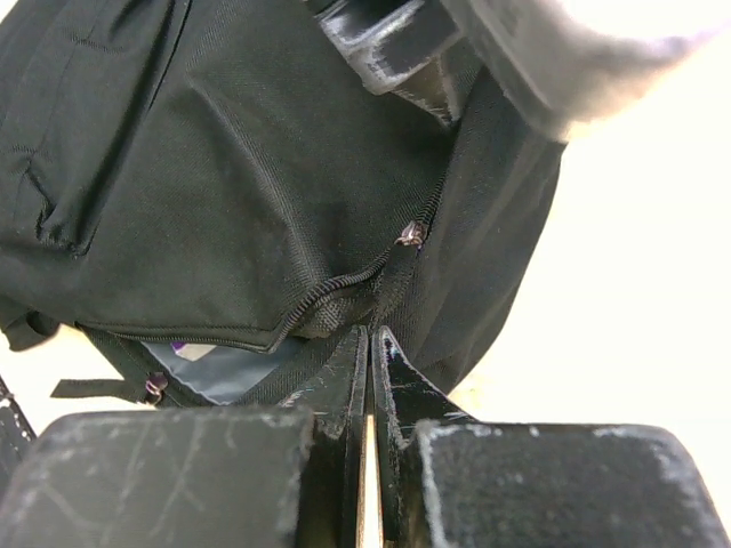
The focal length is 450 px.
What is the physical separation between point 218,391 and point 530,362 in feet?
0.559

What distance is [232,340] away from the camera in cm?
20.0

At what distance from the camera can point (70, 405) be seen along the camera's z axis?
284 mm

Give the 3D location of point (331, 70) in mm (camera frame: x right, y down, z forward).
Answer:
(-18, -91, 192)

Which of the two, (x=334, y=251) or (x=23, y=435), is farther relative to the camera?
(x=23, y=435)

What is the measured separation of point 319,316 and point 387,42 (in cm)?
10.8

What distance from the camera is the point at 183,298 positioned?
211 millimetres

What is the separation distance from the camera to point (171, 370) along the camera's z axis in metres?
0.241

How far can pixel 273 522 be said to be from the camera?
0.097 feet

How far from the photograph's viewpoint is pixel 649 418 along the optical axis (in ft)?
0.765

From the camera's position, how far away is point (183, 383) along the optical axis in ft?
0.780

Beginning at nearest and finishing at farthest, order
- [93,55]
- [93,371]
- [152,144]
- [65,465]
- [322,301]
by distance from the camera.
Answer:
[65,465] < [322,301] < [152,144] < [93,55] < [93,371]

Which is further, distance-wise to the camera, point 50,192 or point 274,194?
point 50,192

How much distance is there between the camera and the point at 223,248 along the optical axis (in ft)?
0.666

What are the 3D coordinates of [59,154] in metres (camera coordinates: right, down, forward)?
(-0.175, -0.070, 0.247)

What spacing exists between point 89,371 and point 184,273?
0.141 metres

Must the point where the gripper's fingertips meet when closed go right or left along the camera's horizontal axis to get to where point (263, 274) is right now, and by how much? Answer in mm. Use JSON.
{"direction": "left", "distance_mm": 46}

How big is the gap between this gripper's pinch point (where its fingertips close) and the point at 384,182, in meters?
0.072

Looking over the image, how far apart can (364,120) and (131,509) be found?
0.183 meters

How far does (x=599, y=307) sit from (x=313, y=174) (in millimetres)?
181

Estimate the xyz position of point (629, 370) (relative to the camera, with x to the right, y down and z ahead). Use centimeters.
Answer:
(13.9, 4.9, 24.3)

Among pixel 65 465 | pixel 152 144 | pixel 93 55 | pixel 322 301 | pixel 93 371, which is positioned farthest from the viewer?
pixel 93 371

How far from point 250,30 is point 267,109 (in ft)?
0.120

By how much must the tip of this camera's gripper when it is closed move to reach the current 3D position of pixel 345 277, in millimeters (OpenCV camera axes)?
(-10, -19, 22)

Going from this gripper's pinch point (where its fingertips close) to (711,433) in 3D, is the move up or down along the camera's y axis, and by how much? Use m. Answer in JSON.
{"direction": "down", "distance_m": 0.060}

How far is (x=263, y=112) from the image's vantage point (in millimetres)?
193

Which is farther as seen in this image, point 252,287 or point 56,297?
point 56,297
